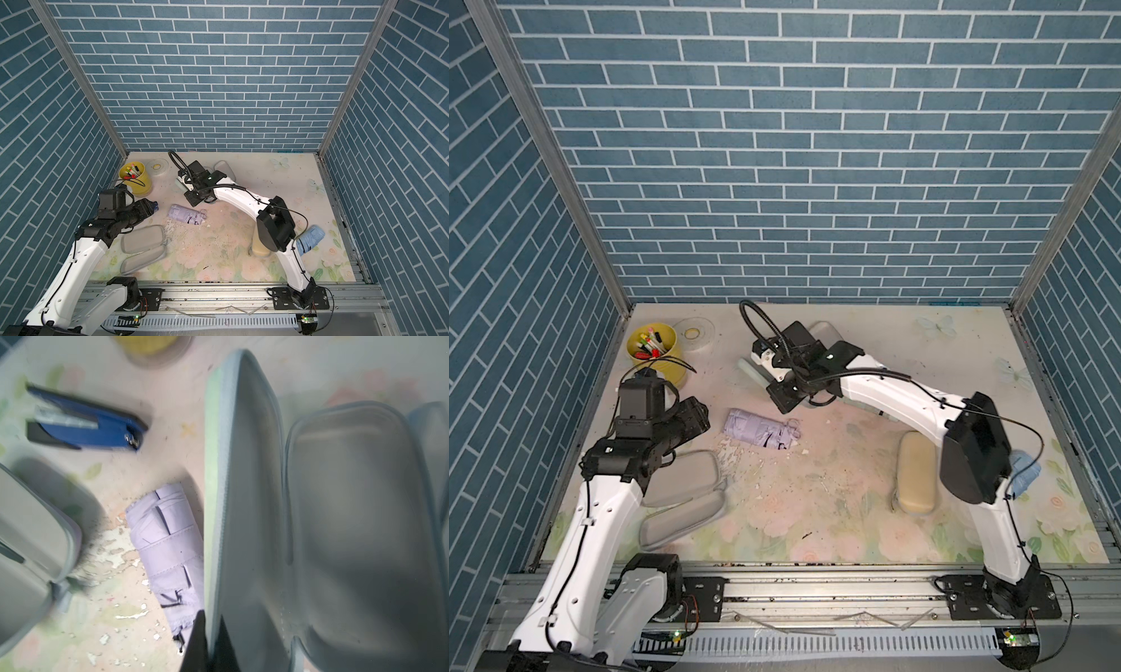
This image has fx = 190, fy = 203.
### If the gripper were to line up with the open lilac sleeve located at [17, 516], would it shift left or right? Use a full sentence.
With the gripper as reference, the open lilac sleeve located at [17, 516] sits to the left.

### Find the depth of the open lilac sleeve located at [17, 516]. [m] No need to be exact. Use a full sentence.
The open lilac sleeve located at [17, 516] sits 0.23 m from the camera.

